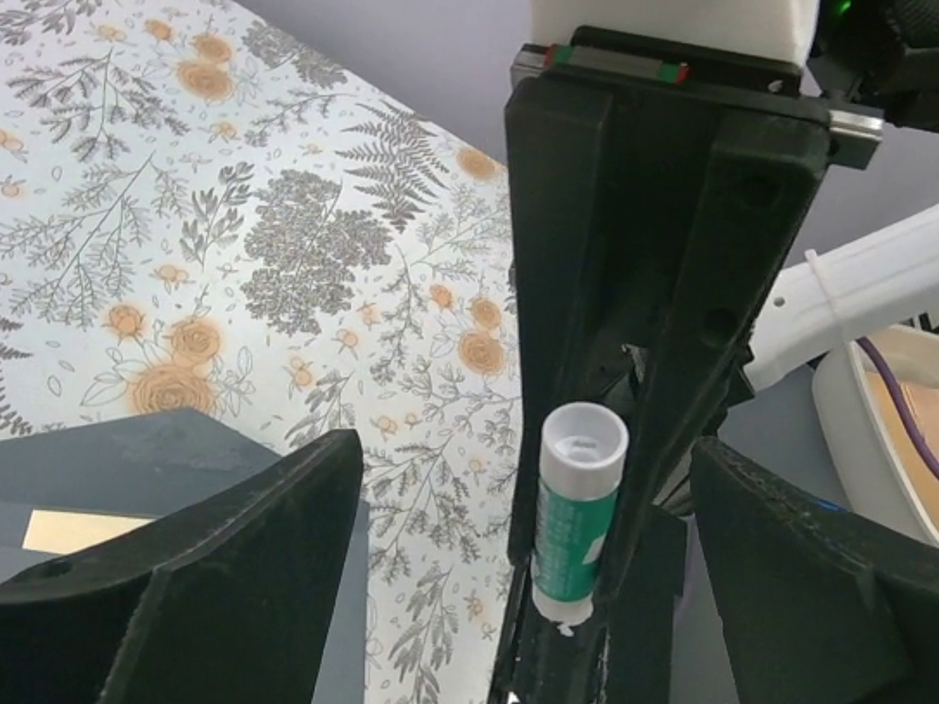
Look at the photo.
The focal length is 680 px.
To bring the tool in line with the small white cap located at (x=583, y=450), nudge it right.
